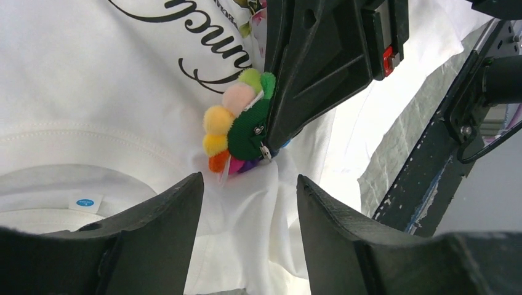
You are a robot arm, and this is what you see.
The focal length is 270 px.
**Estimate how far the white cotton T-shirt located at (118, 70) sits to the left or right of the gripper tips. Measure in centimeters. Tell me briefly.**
Estimate: 8.4 centimeters left.

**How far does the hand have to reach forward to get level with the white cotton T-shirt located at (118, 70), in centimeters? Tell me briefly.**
6.3 centimeters or so.

